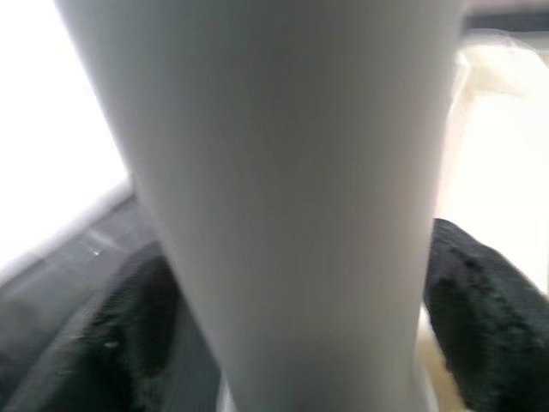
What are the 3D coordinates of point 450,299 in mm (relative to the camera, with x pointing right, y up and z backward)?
(36, -20, -71)

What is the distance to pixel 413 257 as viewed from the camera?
2.50 inches

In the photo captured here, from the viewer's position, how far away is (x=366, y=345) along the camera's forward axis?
2.52 inches

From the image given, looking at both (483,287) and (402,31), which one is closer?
(402,31)

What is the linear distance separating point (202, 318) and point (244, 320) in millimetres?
11

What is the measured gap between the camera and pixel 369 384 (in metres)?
0.07

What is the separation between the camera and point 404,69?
4.6 centimetres

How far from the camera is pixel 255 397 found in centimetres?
7.1

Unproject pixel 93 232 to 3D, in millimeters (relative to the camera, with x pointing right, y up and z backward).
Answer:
(-122, -19, -229)

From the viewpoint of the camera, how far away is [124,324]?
62 millimetres

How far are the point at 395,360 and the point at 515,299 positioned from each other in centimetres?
2.5

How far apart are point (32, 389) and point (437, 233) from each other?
0.08 meters

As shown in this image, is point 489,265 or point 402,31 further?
point 489,265

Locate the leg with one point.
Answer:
[292, 206]

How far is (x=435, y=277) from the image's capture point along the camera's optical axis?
0.08 metres

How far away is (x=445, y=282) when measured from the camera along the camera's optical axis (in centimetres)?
7.3
